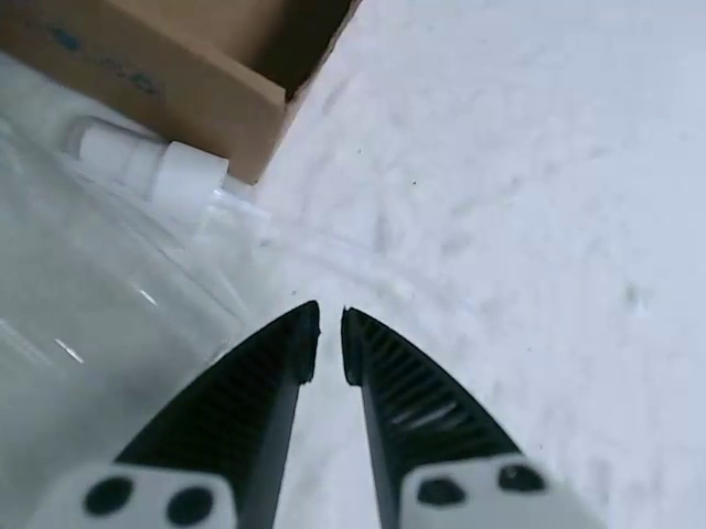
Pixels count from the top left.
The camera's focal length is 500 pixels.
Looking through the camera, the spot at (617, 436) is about 19.6 cm away.
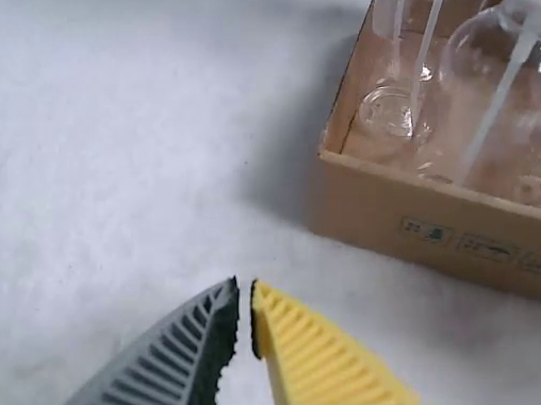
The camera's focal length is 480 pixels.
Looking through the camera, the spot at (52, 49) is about 34.7 cm away.
